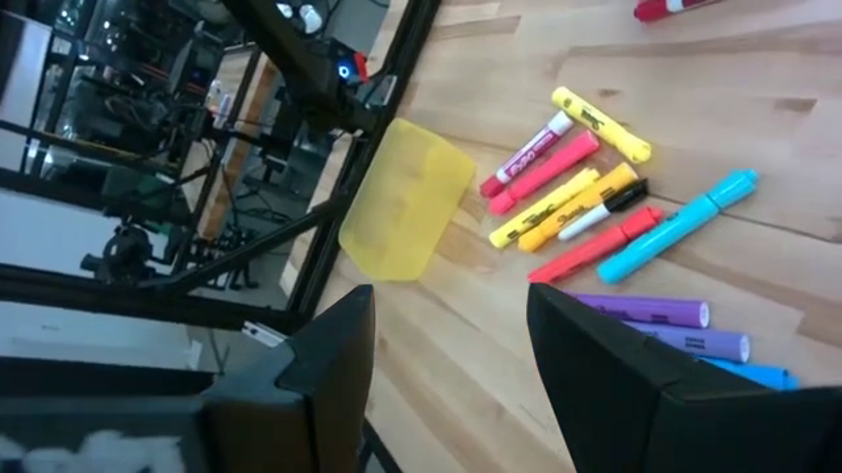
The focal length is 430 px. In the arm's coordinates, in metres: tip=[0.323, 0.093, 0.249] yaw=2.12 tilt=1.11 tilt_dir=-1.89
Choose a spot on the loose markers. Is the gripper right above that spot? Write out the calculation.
Loose markers: pixel (594, 209)
Where the gripper would land: (773, 364)
Gap right in the image ≈ -0.090 m
Gap up in the image ≈ 0.134 m
Image right, in the arm's axes = (cos(yaw), sin(yaw)) = (cos(2.12), sin(2.12)) = (-0.522, 0.853)
Image up, in the arm's axes = (-sin(yaw), cos(yaw)) = (-0.853, -0.522)
Move = gap right × image right + gap up × image up = -0.090 × (-0.522, 0.853) + 0.134 × (-0.853, -0.522) = (-0.067, -0.147) m
New position = tip + move = (0.323, 0.093) + (-0.067, -0.147) = (0.256, -0.054) m
Distance to move = √((-0.067)² + (-0.147)²) = 0.162 m
Lined up (within 0.02 m)? 0.162 ≥ 0.02, so no
